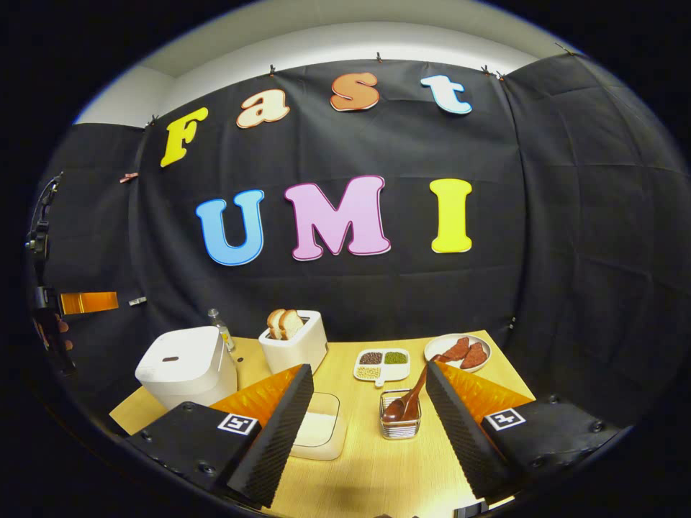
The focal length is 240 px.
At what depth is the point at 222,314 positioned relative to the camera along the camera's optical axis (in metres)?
0.877

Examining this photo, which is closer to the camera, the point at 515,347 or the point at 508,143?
the point at 508,143

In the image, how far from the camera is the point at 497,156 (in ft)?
2.312

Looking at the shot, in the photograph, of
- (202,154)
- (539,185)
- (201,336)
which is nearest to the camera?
(201,336)

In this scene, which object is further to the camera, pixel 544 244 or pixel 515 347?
pixel 515 347

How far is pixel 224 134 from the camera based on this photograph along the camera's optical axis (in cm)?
73.7

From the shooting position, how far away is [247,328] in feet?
2.920

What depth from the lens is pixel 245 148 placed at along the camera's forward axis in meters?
0.762

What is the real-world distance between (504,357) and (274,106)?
1.322m

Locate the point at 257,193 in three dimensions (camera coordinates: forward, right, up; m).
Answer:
(0.793, -0.335, 0.276)

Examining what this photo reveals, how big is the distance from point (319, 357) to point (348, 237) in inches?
18.22

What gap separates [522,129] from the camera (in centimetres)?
63.3

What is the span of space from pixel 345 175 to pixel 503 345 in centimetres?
111.0

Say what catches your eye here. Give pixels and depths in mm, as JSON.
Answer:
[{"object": "spoon", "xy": [409, 396], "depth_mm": 346}, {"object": "holder", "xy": [400, 424], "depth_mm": 293}, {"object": "rice box", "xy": [319, 432], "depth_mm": 360}]

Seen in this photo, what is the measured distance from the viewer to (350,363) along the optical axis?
635mm

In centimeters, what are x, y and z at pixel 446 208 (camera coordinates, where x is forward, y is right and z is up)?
(76.0, 36.1, 21.1)

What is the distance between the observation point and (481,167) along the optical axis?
28.38 inches

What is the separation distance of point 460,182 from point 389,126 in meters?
0.360
